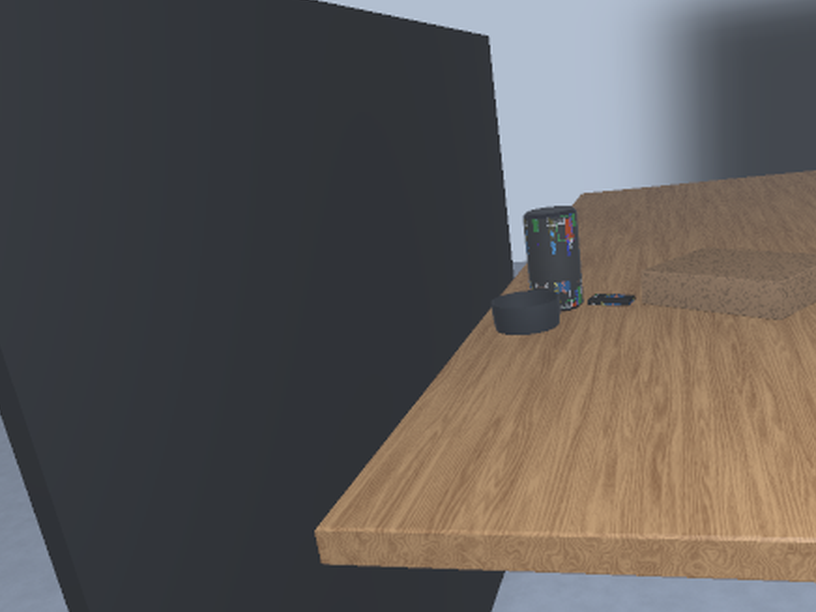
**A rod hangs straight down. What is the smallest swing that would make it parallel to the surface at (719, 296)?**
0 degrees

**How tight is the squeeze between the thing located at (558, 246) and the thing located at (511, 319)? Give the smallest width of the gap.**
1.2cm

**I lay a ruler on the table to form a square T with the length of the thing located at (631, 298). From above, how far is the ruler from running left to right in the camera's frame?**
55 degrees

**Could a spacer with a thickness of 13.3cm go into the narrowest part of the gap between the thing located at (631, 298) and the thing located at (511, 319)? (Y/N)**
N

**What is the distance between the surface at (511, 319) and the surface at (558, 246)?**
11.9cm

